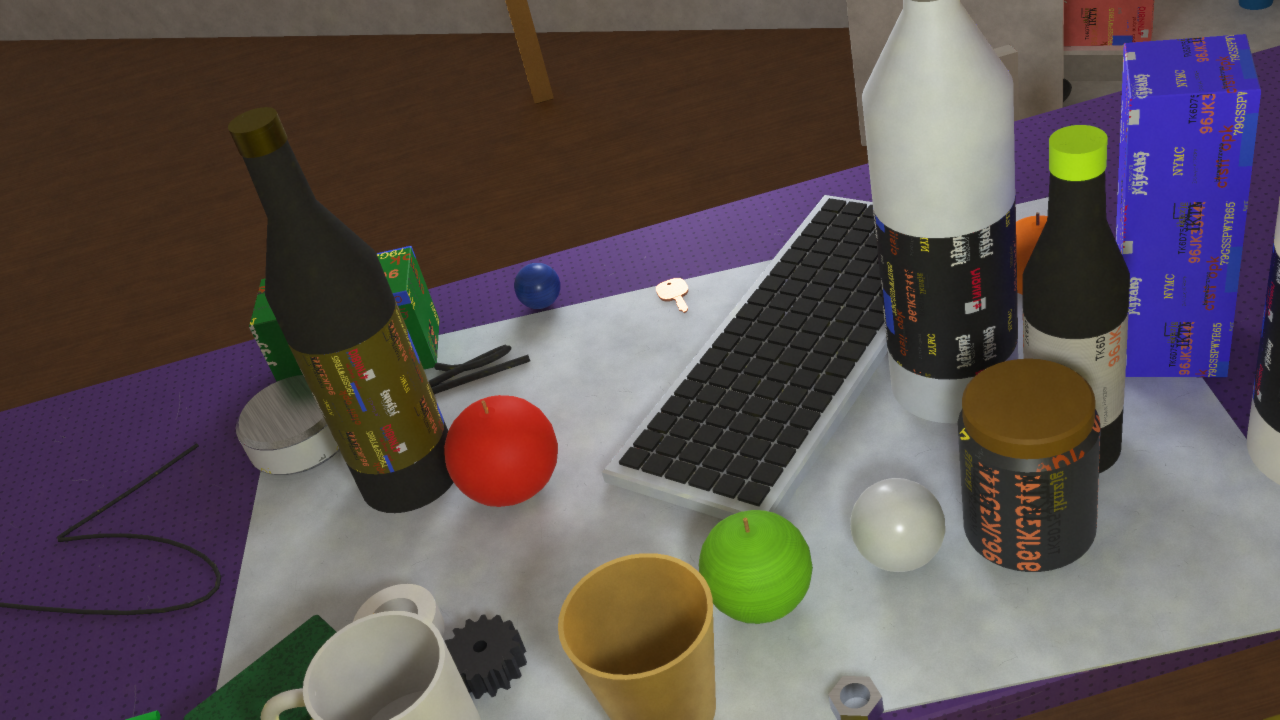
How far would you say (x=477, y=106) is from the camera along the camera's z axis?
317.2cm

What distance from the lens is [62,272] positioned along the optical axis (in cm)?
294.2

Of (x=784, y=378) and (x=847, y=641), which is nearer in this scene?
(x=847, y=641)

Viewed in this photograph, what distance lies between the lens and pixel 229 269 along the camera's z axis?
9.173 ft

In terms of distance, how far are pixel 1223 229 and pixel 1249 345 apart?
13.2 centimetres

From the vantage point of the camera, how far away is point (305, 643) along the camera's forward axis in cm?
79.1

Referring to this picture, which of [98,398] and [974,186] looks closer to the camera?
[974,186]

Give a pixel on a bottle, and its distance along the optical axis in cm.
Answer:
[344, 330], 80.4 cm

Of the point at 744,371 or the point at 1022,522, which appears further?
the point at 744,371

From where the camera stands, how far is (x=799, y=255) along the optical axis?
101.9cm

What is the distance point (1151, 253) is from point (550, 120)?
236.0 cm

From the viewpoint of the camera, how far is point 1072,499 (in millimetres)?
710

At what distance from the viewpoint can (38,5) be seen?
412.2 centimetres

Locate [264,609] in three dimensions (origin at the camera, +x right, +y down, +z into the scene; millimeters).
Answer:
(-256, 170, 858)

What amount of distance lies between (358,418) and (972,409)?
15.82 inches

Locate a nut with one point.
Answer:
(854, 690)

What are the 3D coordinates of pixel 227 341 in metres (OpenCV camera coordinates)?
(-0.845, -0.038, 2.573)

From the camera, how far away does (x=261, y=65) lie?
12.025ft

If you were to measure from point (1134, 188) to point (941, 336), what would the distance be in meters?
0.147
